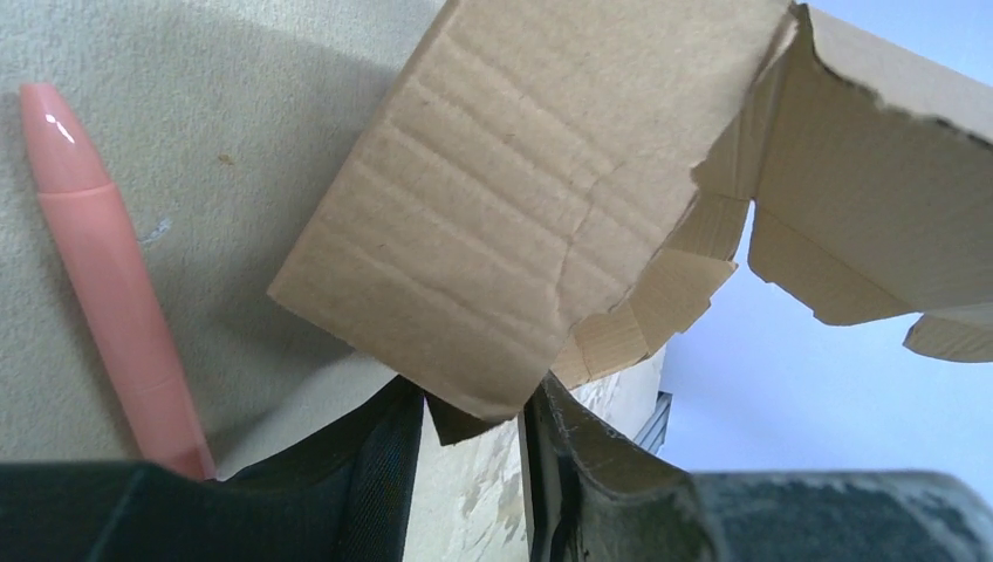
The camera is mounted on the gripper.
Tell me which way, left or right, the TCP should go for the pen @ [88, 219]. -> left
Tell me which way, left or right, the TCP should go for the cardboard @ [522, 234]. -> right
